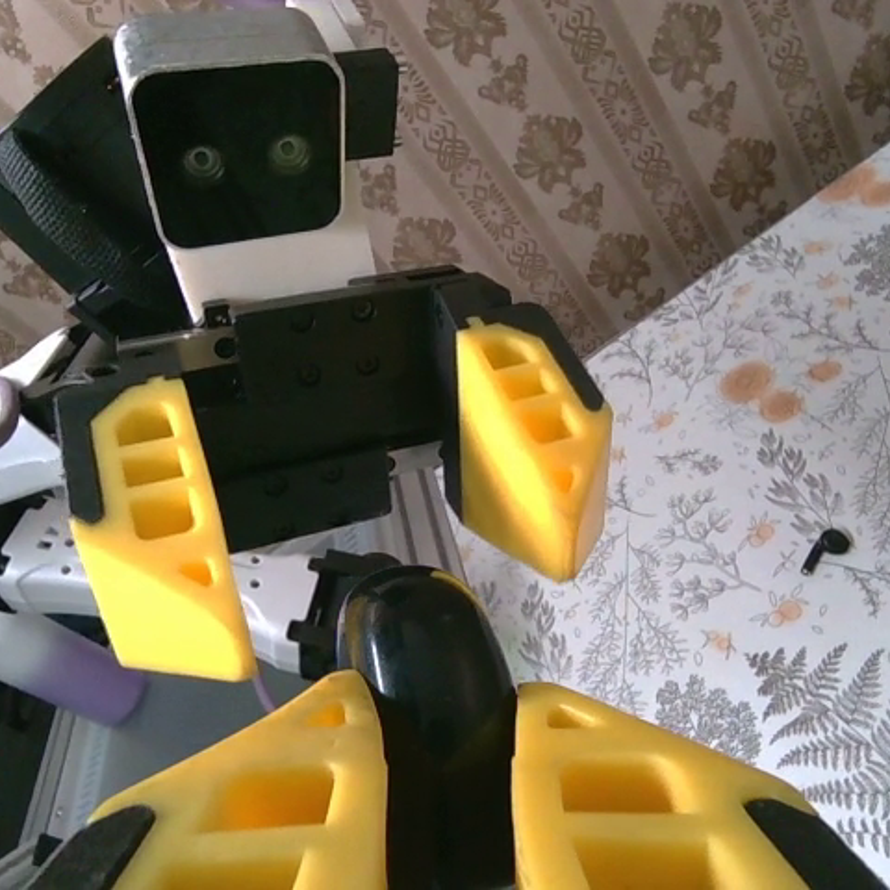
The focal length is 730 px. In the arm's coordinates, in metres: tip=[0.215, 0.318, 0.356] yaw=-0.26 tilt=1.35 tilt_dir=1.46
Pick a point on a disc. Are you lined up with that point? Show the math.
Disc: at (425, 668)
Going straight down, the gripper lands at: (448, 720)
Gap right in the image ~ 0.004 m
Gap up in the image ~ -0.001 m
Image right, in the arm's axes = (cos(yaw), sin(yaw)) = (cos(-0.26), sin(-0.26)) = (0.966, -0.257)
Image up, in the arm's axes = (-sin(yaw), cos(yaw)) = (0.257, 0.966)
Move = gap right * image right + gap up * image up = 0.004 * (0.966, -0.257) + (-0.001) * (0.257, 0.966) = (0.004, -0.002) m
Goal = tip + move = (0.215, 0.318) + (0.004, -0.002) = (0.219, 0.316) m
Length of the move = sqrt(0.004**2 + (-0.002)**2) = 0.004 m
Lined up (within 0.02 m)? 0.004 < 0.02, so yes
